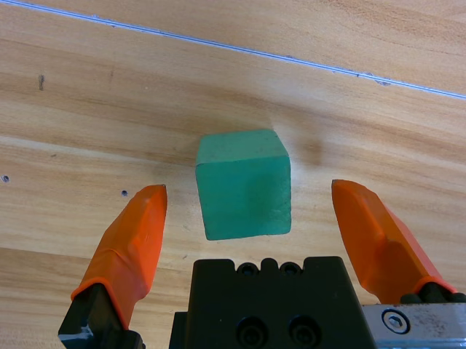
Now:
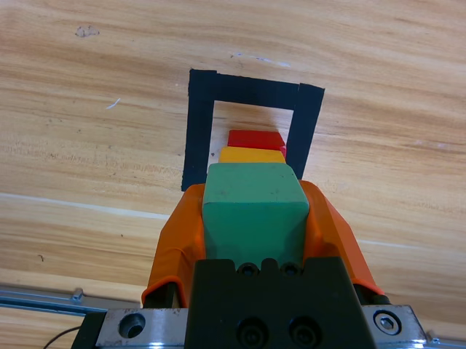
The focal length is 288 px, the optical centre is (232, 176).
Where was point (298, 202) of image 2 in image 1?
moved
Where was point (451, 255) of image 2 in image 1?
out of view
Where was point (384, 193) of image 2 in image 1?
out of view
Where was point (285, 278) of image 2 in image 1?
on the gripper
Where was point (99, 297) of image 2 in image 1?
out of view
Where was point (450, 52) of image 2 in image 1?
out of view
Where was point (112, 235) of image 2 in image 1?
out of view
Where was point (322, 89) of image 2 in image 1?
out of view
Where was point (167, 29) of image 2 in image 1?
hidden
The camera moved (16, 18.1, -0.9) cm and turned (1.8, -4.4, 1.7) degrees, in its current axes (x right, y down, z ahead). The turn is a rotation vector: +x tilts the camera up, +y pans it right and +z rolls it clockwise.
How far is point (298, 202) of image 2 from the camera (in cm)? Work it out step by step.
Same point in image 1: it moved, so can't triangulate
Estimated depth ~ 11.0 cm
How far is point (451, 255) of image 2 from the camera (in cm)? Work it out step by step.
Same point in image 1: out of view, so can't triangulate
Estimated depth ~ 27.6 cm
